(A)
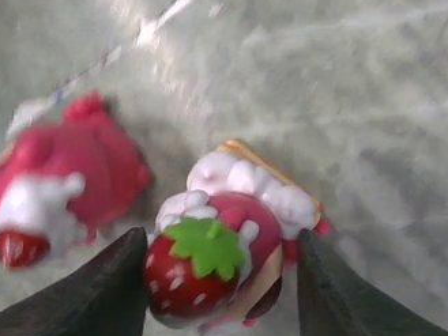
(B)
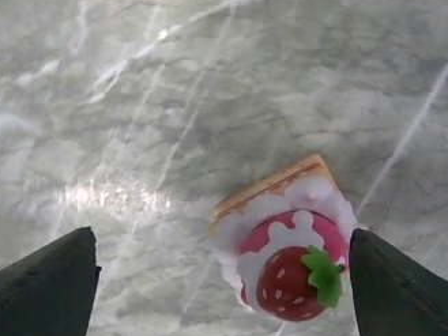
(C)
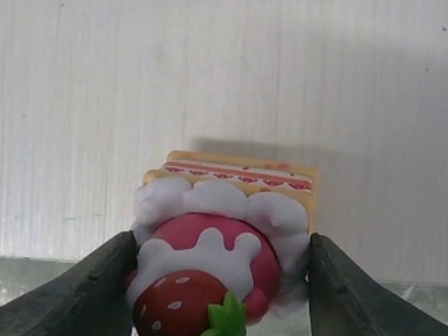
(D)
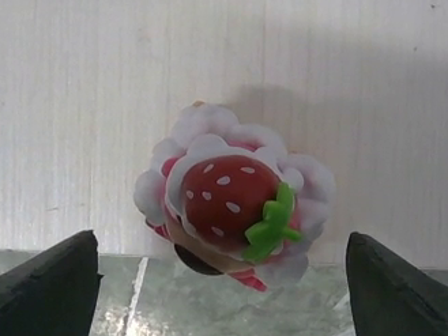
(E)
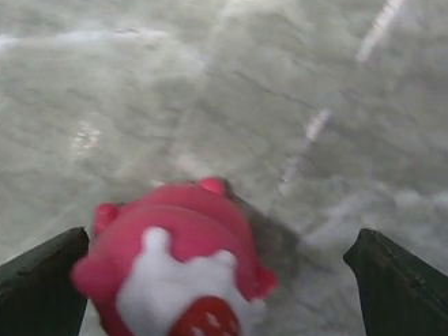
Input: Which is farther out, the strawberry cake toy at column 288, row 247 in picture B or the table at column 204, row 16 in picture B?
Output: The table
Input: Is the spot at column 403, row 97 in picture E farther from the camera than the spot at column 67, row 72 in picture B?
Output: No
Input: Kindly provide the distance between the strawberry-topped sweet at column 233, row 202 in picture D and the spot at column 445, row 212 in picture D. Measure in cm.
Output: About 9.2 centimetres
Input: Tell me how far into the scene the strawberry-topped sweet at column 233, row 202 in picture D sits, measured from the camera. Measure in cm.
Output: About 11.0 centimetres
